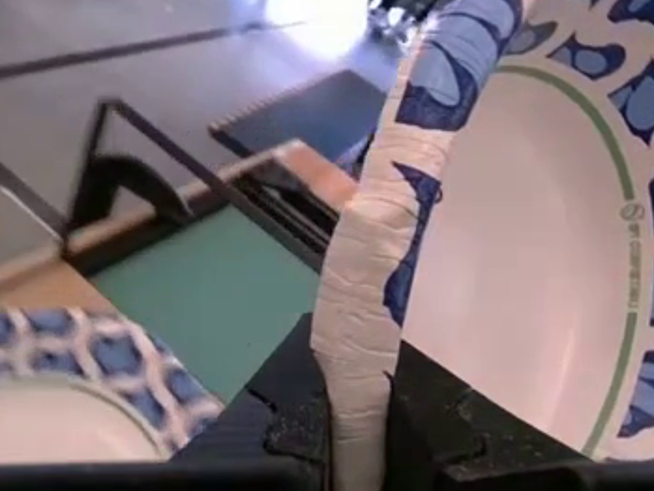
<question>What's the distance to the surface at (212, 353) from the camera position?
a: 87.4cm
b: 47.7cm</question>
<answer>b: 47.7cm</answer>
<question>How far away does the surface at (210, 117) sit from the point where this was shot?
a: 254.5cm
b: 1117.7cm
c: 533.3cm
d: 2342.5cm</question>
<answer>a: 254.5cm</answer>
<question>whether the surface at (527, 177) is farther from the viewer than the surface at (53, 190)
a: Yes
b: No</question>
<answer>b: No</answer>
